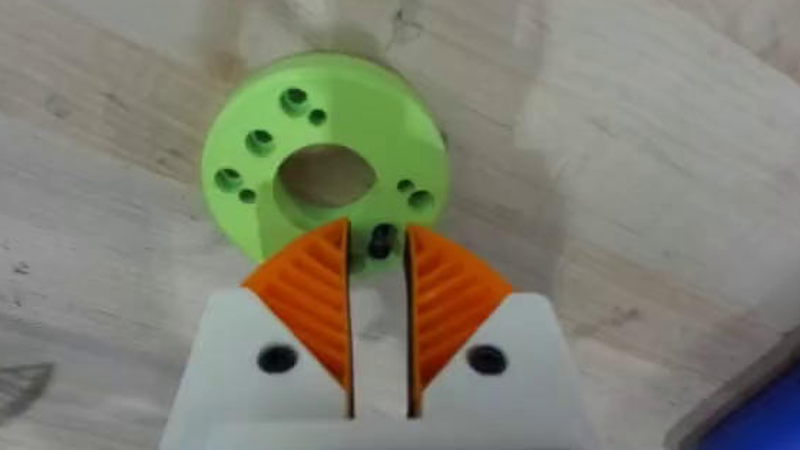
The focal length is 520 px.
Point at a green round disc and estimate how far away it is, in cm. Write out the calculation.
Position in the image: (323, 98)
Endpoints: (206, 145), (447, 176)
Size in pixels = √((447 - 206)² + (176 - 145)²) = 243 px
Physical size ≈ 8.4 cm
Distance = focal length · physical size / size in pixels = 520 · 8.4 / 243 = 18.0 cm
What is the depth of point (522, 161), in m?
0.204
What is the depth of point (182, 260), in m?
0.226
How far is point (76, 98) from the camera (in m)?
0.185
